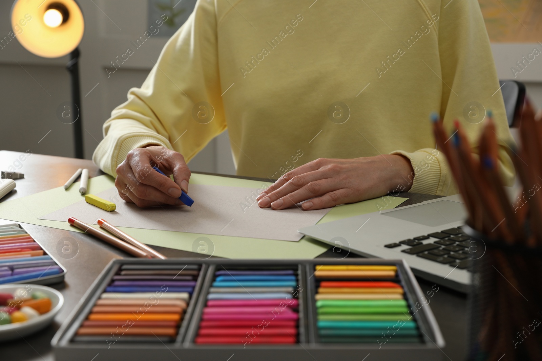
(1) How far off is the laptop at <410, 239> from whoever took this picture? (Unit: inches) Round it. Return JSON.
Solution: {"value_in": 24}
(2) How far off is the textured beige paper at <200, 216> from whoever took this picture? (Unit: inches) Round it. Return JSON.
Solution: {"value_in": 28}
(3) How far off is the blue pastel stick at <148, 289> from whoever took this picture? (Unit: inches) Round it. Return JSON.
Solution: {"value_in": 19}
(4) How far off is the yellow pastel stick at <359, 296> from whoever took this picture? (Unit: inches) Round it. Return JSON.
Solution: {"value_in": 18}
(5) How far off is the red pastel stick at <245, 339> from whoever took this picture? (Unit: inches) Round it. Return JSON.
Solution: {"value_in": 17}
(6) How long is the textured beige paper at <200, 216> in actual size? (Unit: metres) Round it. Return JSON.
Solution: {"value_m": 0.31}
